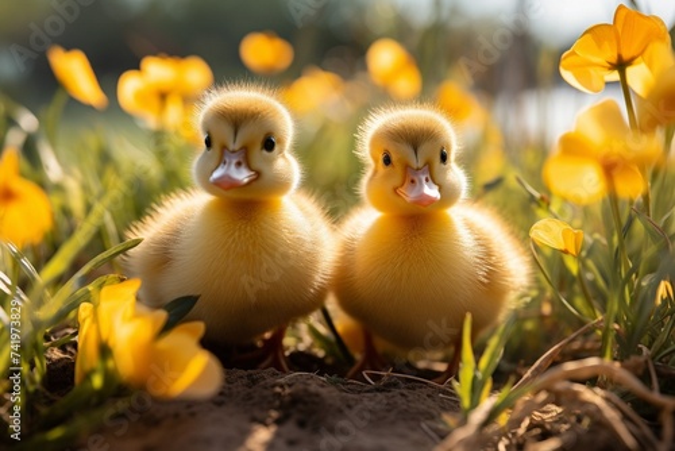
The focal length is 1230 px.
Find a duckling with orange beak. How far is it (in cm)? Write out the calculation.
Pixel: (239, 226)
Edges: (231, 342), (247, 85)
Apparent size = √((247 - 231)² + (342 - 85)²) = 257 px
Physical size ≈ 11.2 cm
Distance = focal length × physical size / apparent size = 1230 × 11.2 / 257 = 53.6 cm
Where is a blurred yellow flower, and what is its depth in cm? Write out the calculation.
Pixel: (145, 346)
Edges: (78, 311), (219, 386)
Apparent size = √((219 - 78)² + (386 - 311)²) = 160 px
Physical size ≈ 5.8 cm
Distance = focal length × physical size / apparent size = 1230 × 5.8 / 160 = 44.6 cm
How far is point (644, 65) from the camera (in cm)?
48.8
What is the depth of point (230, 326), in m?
0.539
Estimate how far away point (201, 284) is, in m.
0.528
